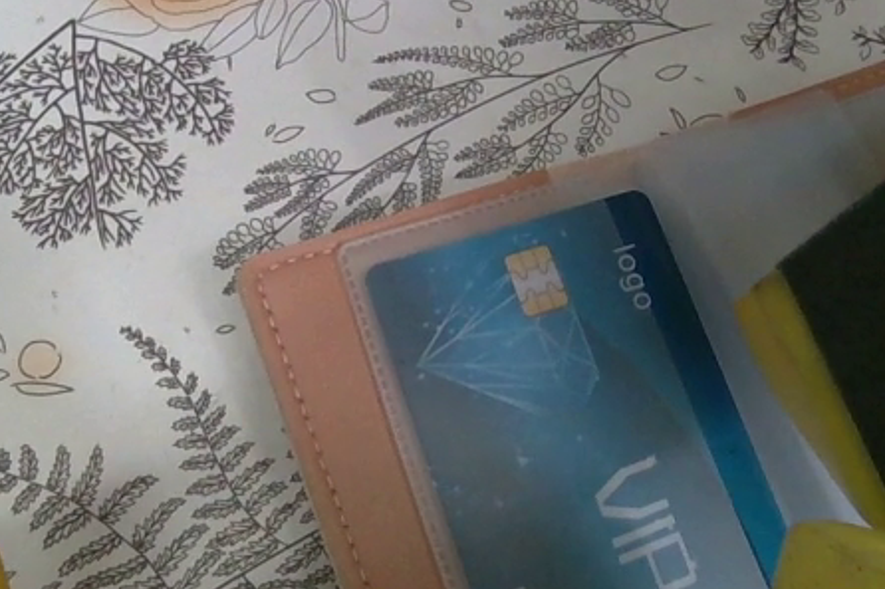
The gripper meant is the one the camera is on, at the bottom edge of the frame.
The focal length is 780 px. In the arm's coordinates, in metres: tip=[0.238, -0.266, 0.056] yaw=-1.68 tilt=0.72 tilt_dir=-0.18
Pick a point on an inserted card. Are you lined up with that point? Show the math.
Inserted card: pixel (588, 447)
Spot straight below the gripper: (378, 553)
Error right in the picture: about 0.034 m
Error up in the picture: about 0.017 m
Picture right, in the arm's axes = (cos(yaw), sin(yaw)) = (cos(-1.68), sin(-1.68)) = (-0.109, -0.994)
Picture up, in the arm's axes = (-sin(yaw), cos(yaw)) = (0.994, -0.109)
Move = error right * picture right + error up * picture up = 0.034 * (-0.109, -0.994) + 0.017 * (0.994, -0.109) = (0.013, -0.036) m
New position = tip + move = (0.238, -0.266) + (0.013, -0.036) = (0.251, -0.302) m
Distance to move = sqrt(0.013^2 + (-0.036)^2) = 0.038 m
Lined up (within 0.02 m)? 0.038 >= 0.02, so no
